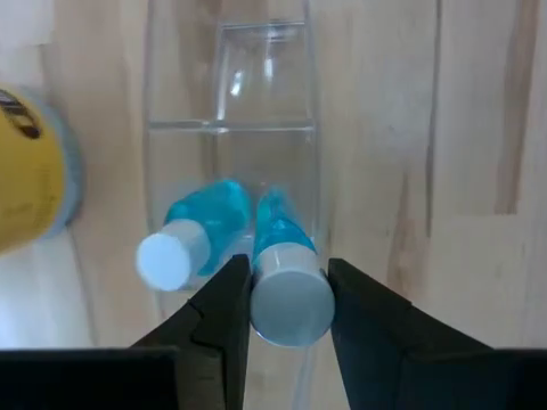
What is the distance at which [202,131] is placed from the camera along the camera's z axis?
8.47 inches

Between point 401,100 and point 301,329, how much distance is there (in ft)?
0.489

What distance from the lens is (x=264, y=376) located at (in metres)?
0.243

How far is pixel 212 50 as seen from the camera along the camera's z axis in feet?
0.674

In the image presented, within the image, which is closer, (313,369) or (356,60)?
(356,60)

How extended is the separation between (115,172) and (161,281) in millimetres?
124

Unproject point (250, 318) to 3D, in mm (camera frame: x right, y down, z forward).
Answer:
(-6, 28, 92)

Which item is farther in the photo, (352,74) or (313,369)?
(313,369)

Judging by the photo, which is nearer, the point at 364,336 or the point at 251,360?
the point at 364,336

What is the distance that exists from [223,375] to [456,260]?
185 mm

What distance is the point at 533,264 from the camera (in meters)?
0.205

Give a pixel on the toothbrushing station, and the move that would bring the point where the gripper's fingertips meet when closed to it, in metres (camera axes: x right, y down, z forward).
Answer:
(231, 160), offset (-0.029, -0.047, 0.106)

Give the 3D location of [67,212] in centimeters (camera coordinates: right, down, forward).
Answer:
(-12.9, 0.5, 22.4)

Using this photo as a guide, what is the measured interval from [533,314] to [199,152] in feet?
0.689

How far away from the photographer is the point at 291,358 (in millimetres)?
237

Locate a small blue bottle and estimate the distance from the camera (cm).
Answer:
(284, 284), 9.1 cm

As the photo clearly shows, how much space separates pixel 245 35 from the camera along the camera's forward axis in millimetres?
201

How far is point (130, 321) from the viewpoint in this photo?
0.815 ft

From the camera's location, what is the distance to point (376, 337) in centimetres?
7.0
